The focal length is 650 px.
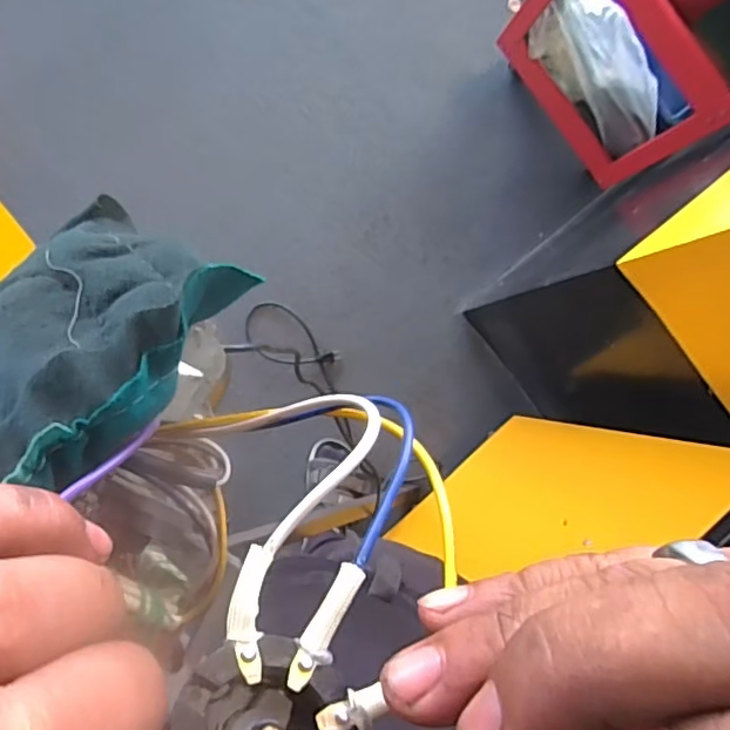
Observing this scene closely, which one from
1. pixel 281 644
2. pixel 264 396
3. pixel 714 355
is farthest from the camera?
pixel 264 396

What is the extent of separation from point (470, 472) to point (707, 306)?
0.540 metres

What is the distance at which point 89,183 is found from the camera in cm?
127.1

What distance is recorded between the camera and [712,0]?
952 millimetres

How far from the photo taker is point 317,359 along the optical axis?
1315 mm

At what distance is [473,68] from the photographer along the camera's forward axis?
1381 millimetres

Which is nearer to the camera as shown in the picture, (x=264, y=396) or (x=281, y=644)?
(x=281, y=644)

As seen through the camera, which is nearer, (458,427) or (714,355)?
(714,355)

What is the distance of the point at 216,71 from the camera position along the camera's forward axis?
4.383 ft

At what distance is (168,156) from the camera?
1.323m

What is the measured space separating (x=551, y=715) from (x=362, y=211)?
1284 millimetres

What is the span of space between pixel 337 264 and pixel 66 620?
1.258 meters

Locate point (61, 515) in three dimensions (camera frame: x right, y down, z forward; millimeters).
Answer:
(-61, 30, 123)

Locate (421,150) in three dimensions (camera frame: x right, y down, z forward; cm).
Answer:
(10.2, -42.2, 136.0)

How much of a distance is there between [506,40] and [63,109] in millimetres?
853

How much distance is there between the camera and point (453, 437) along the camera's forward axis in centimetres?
137.2

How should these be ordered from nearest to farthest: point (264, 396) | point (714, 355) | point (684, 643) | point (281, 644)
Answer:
point (684, 643) → point (281, 644) → point (714, 355) → point (264, 396)

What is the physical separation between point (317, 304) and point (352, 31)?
543mm

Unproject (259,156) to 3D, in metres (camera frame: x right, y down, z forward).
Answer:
(-0.222, -0.419, 1.339)

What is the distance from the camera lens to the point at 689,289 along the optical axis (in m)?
0.718

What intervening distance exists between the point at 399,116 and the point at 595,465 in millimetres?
800

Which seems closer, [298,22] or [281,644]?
[281,644]

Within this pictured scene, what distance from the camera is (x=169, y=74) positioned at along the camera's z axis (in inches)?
52.26
